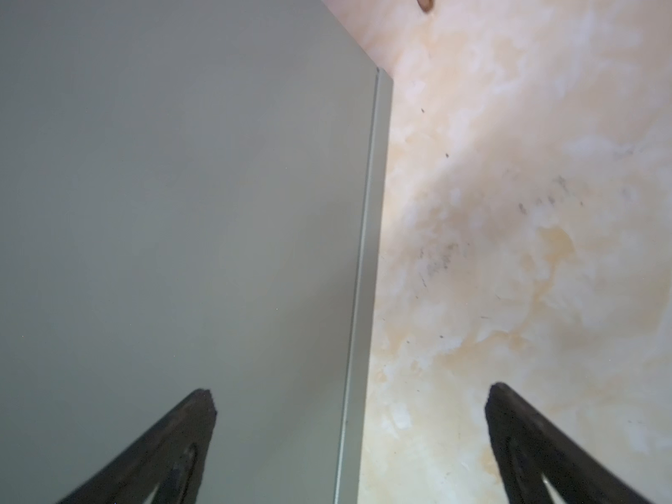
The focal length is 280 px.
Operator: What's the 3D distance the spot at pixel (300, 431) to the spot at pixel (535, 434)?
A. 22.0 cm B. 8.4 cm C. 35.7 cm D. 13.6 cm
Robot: D
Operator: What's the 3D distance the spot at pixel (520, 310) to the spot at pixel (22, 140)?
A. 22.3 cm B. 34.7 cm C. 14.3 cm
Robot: A
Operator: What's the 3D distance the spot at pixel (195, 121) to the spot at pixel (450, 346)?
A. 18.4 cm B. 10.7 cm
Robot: A
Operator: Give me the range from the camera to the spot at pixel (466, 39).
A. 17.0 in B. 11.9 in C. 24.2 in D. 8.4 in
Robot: D
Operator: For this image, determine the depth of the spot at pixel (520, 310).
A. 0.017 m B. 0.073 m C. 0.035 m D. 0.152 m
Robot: D
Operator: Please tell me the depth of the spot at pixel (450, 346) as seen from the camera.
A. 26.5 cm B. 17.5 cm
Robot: B
